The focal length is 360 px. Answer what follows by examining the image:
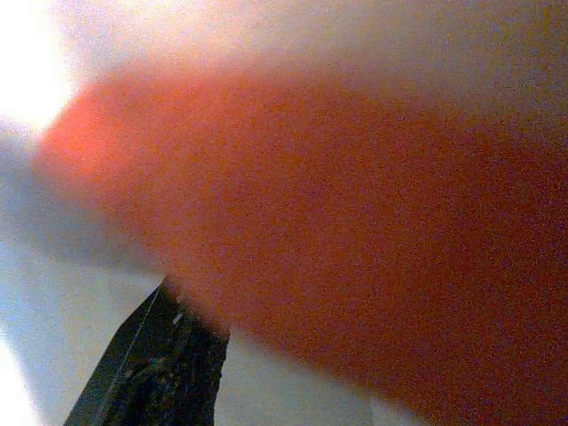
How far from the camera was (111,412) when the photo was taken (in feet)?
0.198

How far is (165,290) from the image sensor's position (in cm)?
7.8

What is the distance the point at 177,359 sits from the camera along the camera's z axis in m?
0.066

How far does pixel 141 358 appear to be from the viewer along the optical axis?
0.064 metres

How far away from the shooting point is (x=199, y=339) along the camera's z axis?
7.2 centimetres

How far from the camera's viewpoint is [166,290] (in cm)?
7.8

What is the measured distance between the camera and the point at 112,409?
0.060 metres

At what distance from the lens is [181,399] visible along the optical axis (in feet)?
0.217
